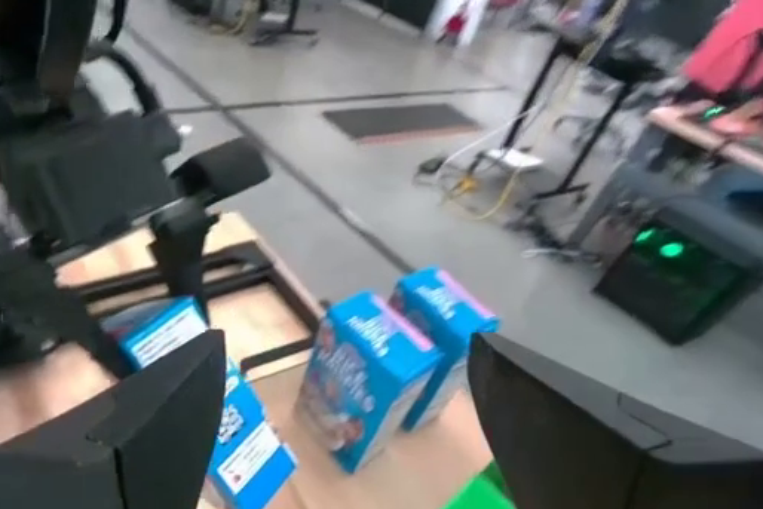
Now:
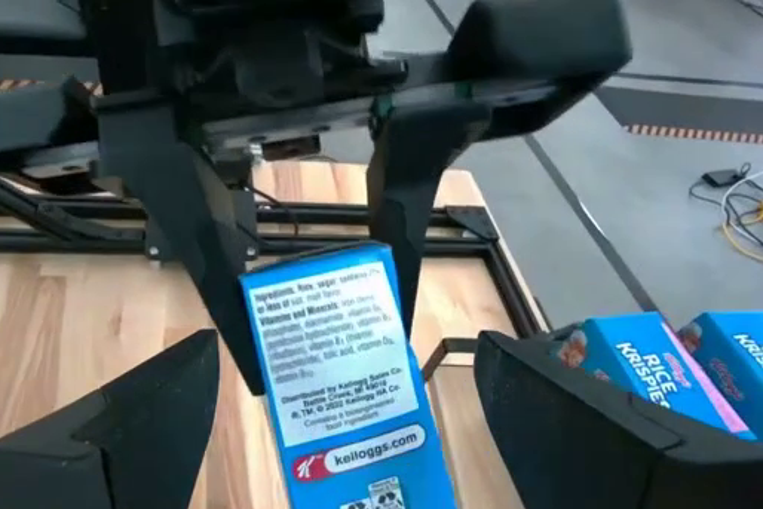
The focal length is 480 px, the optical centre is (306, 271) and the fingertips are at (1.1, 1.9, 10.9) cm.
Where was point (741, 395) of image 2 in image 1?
[430, 326]
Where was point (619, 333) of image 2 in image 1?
[348, 312]
